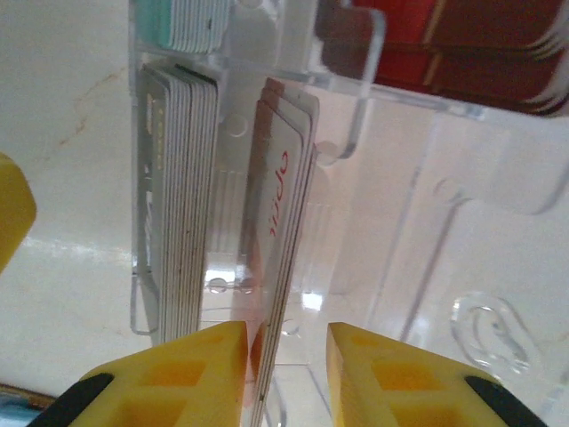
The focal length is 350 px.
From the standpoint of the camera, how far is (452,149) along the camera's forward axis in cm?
15.6

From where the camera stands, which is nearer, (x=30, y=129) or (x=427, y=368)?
(x=427, y=368)

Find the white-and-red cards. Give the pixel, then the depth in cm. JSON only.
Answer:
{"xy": [279, 205], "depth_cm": 8.1}

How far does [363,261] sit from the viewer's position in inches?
6.80

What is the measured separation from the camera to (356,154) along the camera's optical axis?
0.488ft

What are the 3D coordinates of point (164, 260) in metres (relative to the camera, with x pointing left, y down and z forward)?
(0.030, 0.012, 0.089)

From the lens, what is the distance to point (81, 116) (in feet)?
0.41

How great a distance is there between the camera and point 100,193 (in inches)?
5.41

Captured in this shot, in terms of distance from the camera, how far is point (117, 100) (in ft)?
0.41

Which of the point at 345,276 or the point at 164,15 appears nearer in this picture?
the point at 164,15

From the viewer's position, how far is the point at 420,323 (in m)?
0.20

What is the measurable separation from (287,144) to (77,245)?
0.11 meters

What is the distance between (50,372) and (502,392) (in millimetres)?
194

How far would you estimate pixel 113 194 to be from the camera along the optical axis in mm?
138

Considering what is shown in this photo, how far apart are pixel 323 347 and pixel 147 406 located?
0.478ft

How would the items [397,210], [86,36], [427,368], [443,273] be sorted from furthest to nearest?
[443,273]
[397,210]
[86,36]
[427,368]

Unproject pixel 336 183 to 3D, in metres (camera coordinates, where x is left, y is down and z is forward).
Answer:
(-0.024, -0.013, 0.153)

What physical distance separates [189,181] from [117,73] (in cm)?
6.6
